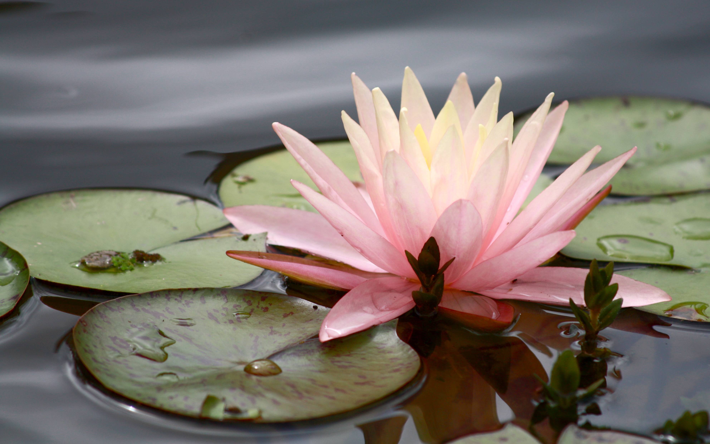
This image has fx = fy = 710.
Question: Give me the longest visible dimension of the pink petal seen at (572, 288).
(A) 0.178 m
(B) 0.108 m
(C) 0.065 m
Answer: C

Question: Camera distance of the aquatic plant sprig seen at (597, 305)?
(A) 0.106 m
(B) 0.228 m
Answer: B

